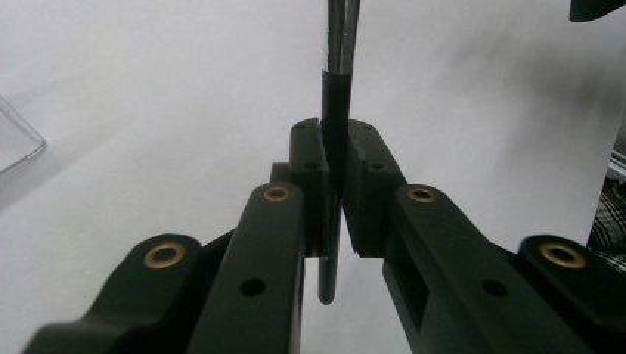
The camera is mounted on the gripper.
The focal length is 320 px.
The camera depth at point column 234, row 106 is 22.9 cm.
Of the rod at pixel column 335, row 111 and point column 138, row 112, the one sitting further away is point column 138, row 112.
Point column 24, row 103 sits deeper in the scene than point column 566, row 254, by 14.4 cm.
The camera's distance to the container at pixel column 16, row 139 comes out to 19.3 cm.
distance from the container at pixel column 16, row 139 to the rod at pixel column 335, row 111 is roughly 21.0 cm
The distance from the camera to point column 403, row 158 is 22.4 cm.
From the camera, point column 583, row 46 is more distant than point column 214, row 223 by 14.4 cm.
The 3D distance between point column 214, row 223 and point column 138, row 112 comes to 10.0 cm.
